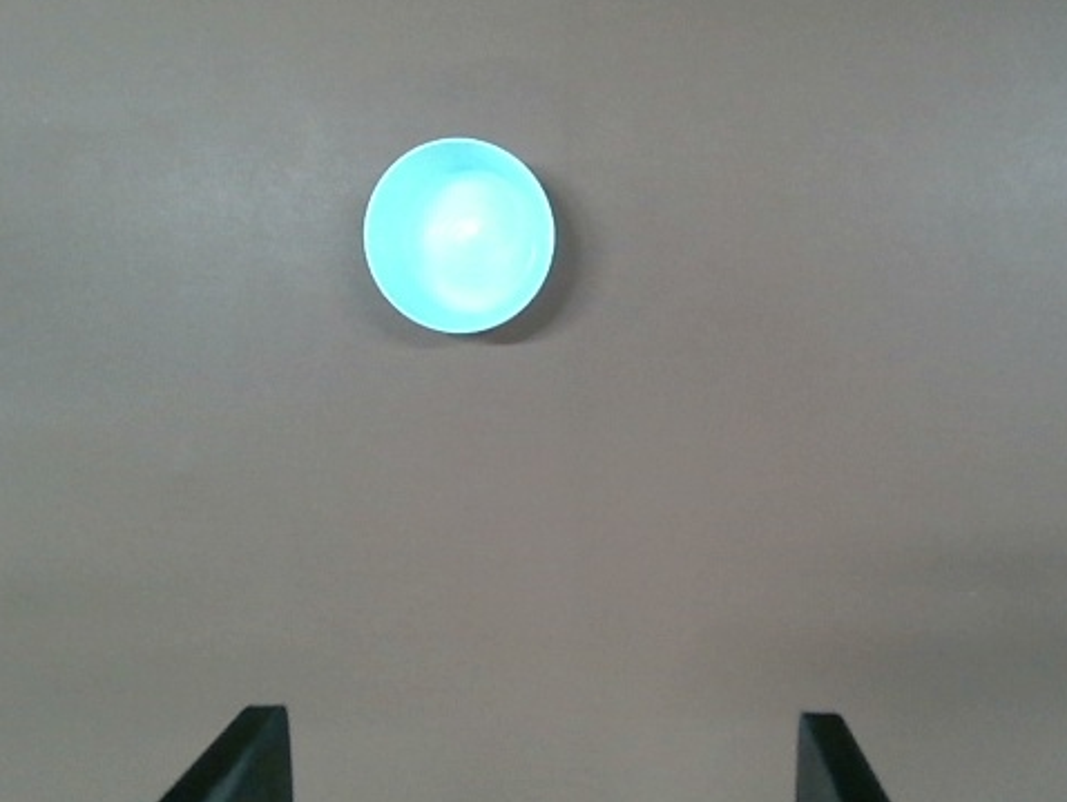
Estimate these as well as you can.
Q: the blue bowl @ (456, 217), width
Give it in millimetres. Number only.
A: 120
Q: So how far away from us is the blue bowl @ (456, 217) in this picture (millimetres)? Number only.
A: 570
